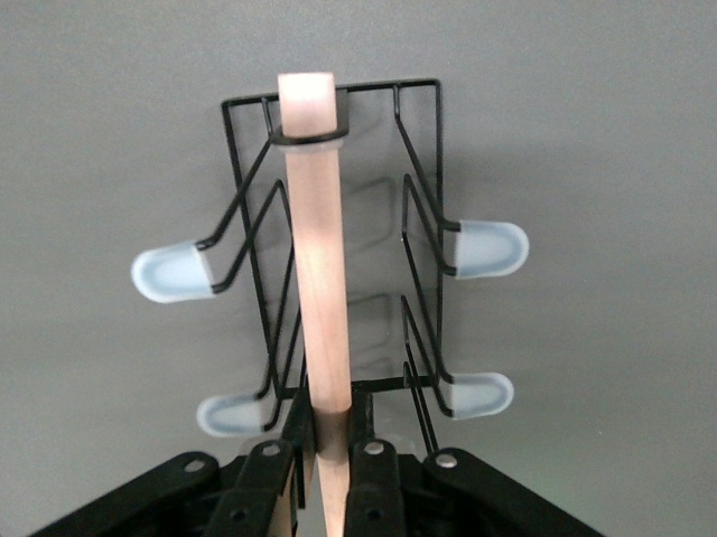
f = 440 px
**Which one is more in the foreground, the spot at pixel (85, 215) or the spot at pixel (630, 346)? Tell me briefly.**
That would be the spot at pixel (85, 215).

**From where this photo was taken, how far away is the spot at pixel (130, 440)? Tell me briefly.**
It's 37.4 cm away.

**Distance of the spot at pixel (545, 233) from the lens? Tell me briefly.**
The camera is 30.5 cm from the spot at pixel (545, 233).

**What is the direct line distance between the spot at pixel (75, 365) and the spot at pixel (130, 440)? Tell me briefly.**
~8.4 cm

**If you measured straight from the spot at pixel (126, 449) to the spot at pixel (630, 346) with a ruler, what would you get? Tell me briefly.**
roughly 43.5 cm

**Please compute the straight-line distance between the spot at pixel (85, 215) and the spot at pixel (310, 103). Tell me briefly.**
Somewhere around 25.8 cm.

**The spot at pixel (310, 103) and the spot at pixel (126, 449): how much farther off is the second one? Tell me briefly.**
It's 27.8 cm farther away.

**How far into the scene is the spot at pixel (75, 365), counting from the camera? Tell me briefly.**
It's roughly 34.1 cm from the lens.

